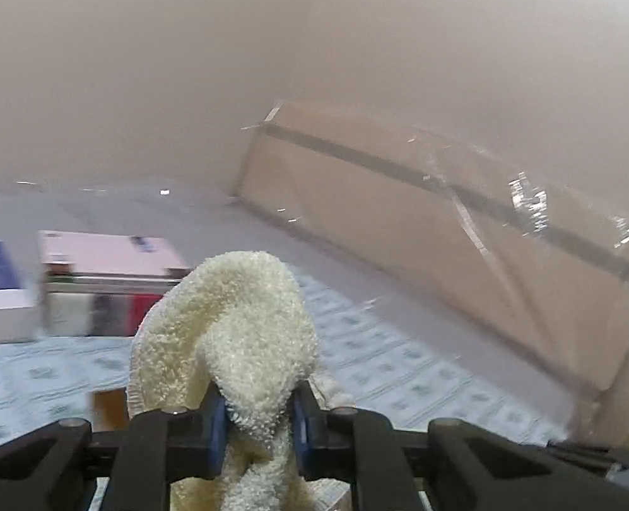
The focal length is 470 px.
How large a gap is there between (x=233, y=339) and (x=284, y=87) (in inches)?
75.17

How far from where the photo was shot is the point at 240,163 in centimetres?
192.8

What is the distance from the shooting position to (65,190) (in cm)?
134.4

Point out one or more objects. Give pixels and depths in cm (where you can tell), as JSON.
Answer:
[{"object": "pale yellow terry towel", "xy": [240, 343]}, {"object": "plastic-wrapped board", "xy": [465, 248], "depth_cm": 136.9}]

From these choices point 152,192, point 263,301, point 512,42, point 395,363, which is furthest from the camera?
point 152,192

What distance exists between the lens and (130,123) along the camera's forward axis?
149.6 centimetres

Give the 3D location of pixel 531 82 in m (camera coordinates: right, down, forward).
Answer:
(0.677, -0.531, 1.275)

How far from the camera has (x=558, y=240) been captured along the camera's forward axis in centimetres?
120.3

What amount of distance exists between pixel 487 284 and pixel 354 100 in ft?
2.70

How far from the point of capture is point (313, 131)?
1.77m

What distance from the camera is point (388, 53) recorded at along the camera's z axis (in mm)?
1594

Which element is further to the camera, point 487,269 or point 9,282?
point 487,269

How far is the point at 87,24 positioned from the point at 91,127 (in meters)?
0.35

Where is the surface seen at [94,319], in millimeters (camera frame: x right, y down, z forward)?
(-334, 97, 660)

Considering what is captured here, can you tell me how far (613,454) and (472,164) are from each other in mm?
1259

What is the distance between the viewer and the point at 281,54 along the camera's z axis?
1.84 metres

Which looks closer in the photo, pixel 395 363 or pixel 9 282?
pixel 9 282

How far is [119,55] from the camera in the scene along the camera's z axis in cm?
136.6
